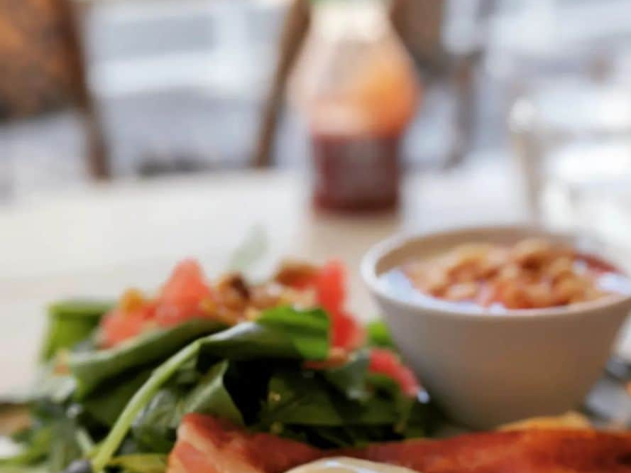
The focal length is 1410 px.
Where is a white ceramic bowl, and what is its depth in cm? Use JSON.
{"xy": [498, 339], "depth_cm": 42.5}
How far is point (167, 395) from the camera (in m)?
0.416
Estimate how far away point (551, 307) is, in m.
0.435
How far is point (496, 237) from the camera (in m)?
0.490
